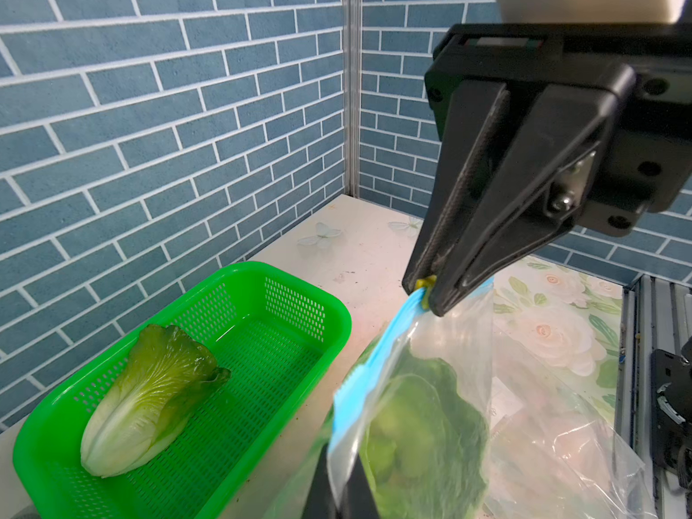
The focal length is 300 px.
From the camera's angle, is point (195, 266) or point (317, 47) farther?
point (317, 47)

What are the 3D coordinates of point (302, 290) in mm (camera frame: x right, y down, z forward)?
(-68, 47, 465)

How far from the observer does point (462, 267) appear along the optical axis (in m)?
0.115

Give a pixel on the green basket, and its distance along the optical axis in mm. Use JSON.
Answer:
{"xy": [337, 322], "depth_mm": 437}

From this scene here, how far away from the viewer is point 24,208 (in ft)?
1.214

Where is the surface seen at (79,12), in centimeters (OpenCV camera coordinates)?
(-31.2, -27.1, 36.0)

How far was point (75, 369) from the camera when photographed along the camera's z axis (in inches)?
18.60

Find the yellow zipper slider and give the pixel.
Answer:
(424, 283)

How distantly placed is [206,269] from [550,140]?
63.5 centimetres

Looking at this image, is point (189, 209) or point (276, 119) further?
point (276, 119)

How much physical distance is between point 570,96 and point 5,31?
512 mm

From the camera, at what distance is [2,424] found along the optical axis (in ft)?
1.353

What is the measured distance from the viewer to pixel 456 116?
11.8cm

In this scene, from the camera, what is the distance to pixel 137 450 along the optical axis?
1.119ft

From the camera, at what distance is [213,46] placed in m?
0.496

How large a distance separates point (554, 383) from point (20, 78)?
2.595 ft

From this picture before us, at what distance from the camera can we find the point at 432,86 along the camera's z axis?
12.7cm

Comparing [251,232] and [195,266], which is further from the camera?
[251,232]

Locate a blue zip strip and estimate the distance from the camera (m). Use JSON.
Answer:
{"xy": [383, 346], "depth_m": 0.083}

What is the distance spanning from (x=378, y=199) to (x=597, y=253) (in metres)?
0.539
